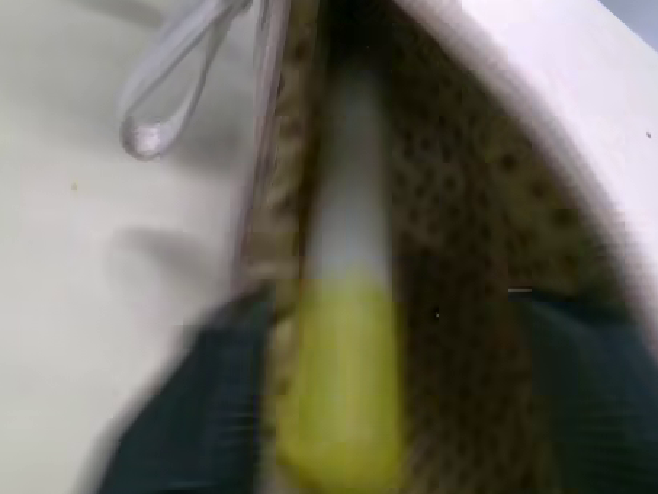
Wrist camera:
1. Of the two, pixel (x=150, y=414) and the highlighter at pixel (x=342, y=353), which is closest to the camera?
Pixel (x=150, y=414).
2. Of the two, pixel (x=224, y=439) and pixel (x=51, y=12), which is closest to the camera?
Pixel (x=224, y=439).
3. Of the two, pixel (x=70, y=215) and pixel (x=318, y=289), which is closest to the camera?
Pixel (x=318, y=289).
